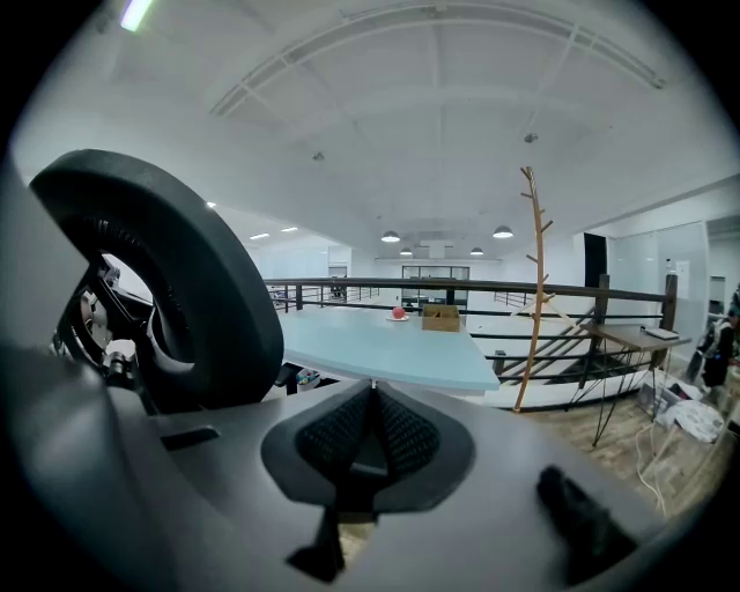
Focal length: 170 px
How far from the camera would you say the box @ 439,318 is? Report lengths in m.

0.89 metres

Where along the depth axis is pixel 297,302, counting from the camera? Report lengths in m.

1.76 metres

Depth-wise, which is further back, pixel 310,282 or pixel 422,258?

pixel 422,258

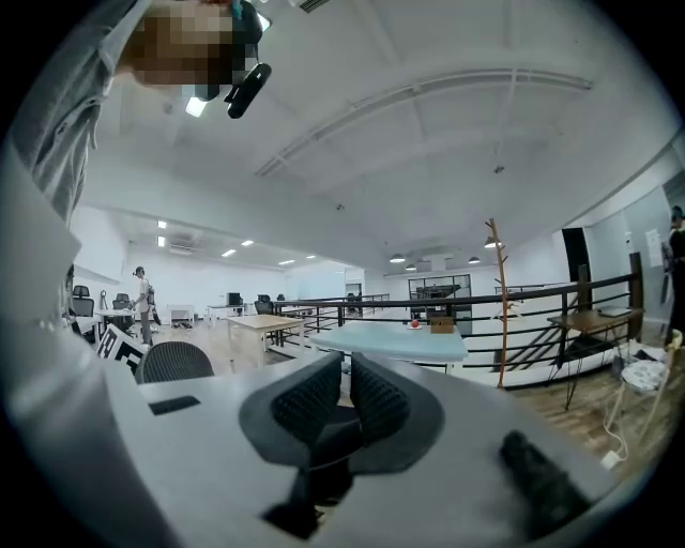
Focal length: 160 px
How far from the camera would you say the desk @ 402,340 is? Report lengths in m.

1.21 metres

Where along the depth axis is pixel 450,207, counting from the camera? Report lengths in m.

4.23 metres

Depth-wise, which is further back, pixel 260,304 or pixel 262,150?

pixel 260,304

